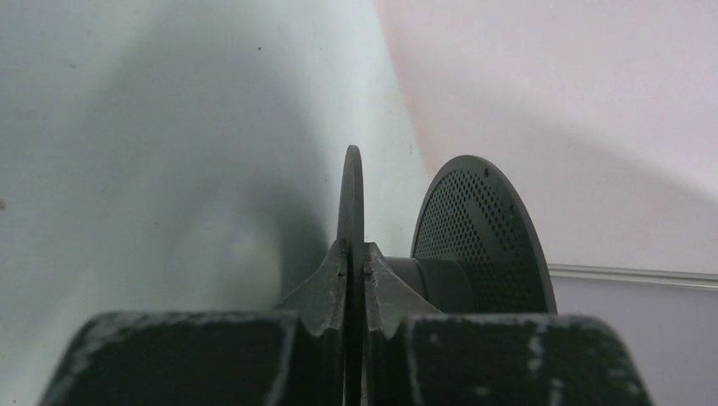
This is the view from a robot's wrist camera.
How far does the spot at (322,146) lie from the point of view of this shot? I need it in millimeters. The depth is 287 millimeters.
From where the camera is, is the spot at (452,244) the more distant one compared to the spot at (487,288)? Return a boolean. true
depth check: the spot at (570,134) beyond the spot at (655,195)? Return a boolean. false
Which object has the greater depth, the spot at (270,228) or the spot at (392,16)? The spot at (392,16) is further away.
What distance separates the spot at (655,195) from the spot at (270,228)? I need it in millimeters. I get 698 millimeters.
